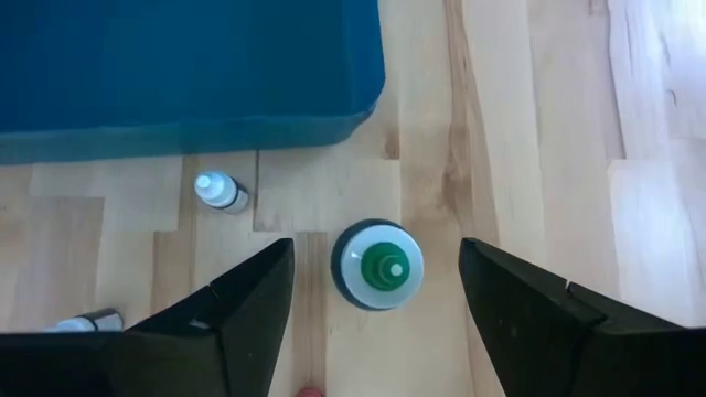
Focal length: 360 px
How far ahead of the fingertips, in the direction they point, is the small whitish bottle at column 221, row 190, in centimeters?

about 6.7 cm

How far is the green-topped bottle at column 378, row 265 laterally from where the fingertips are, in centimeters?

0.2 cm left

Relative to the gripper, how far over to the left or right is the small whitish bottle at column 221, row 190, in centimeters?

7.3 cm left

